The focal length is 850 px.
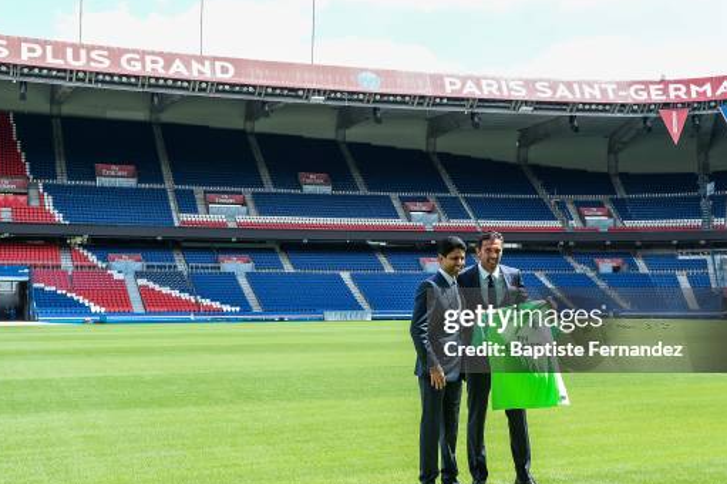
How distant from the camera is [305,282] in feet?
162

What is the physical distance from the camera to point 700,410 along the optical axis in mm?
12140

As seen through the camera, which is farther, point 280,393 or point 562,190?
point 562,190

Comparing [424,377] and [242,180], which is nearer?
[424,377]

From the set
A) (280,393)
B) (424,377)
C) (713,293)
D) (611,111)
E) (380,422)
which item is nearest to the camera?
(424,377)

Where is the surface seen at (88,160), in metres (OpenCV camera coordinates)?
(-16.51, -4.92, 50.67)

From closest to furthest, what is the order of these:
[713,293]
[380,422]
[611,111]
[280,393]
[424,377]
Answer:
[424,377] → [380,422] → [280,393] → [713,293] → [611,111]

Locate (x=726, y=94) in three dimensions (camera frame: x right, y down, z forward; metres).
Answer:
(20.79, -8.44, 48.92)

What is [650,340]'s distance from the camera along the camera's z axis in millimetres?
8208

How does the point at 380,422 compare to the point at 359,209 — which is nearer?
the point at 380,422

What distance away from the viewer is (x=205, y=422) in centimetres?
1079

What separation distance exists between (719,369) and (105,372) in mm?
11867

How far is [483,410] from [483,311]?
2.82ft

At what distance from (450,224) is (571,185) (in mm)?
11530

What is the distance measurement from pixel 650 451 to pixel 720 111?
45210 millimetres

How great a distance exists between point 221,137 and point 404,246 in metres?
14.0

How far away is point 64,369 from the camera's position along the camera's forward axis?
57.9 feet

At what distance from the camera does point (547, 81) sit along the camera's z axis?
50.5 meters

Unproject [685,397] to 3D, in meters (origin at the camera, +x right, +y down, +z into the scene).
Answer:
(5.11, 2.48, 13.60)

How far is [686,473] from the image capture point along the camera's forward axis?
787cm

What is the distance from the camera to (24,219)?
45.6 m

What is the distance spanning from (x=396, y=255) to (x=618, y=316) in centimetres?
4578

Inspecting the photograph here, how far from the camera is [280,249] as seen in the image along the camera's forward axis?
5271 cm
